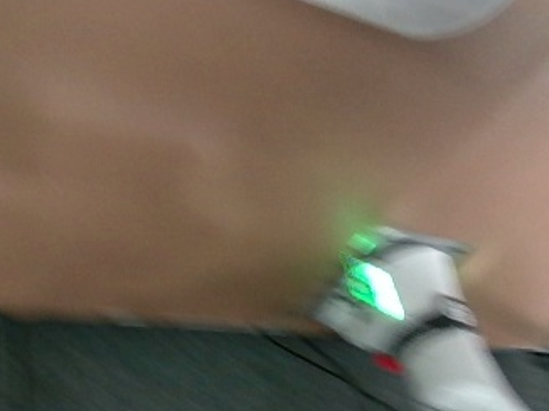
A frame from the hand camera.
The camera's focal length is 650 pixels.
depth of the spot at (x=85, y=324)	94 cm
distance from camera to the spot at (x=484, y=272)	114 cm
the spot at (x=544, y=118) depth	87 cm
